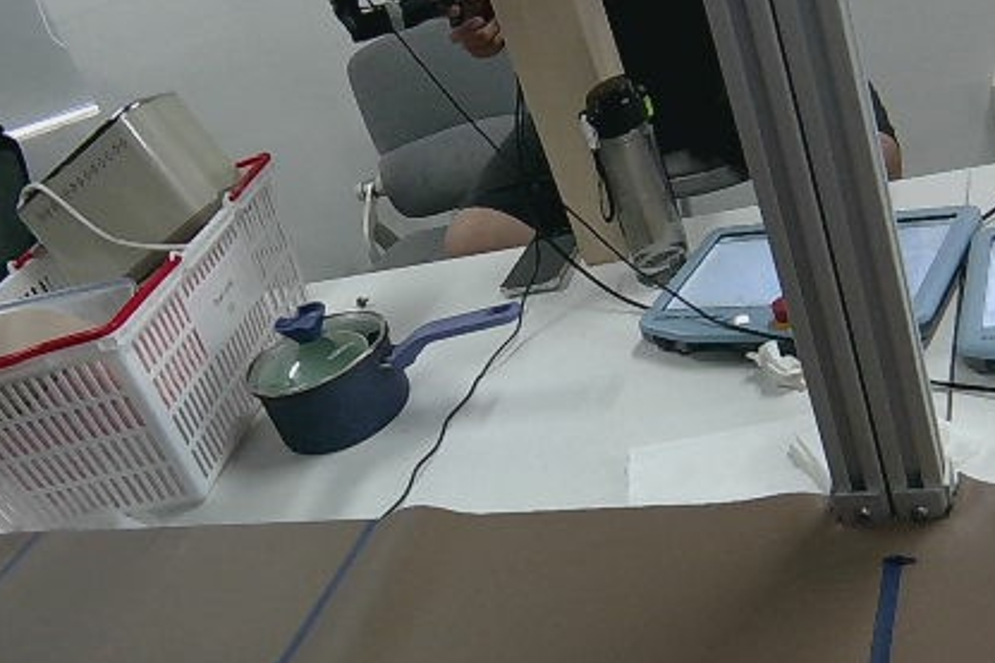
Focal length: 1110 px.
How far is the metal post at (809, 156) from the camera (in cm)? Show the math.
Physical span: about 6.1 cm
Opposite edges: (751, 171), (876, 140)
Apparent span = sqrt((876 - 751)^2 + (171 - 140)^2) = 129 px
Depth = focal length * physical span / apparent span = 1110 * 6.1 / 129 = 52.5 cm
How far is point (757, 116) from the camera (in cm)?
54.7
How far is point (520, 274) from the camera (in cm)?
140.7
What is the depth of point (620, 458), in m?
1.009
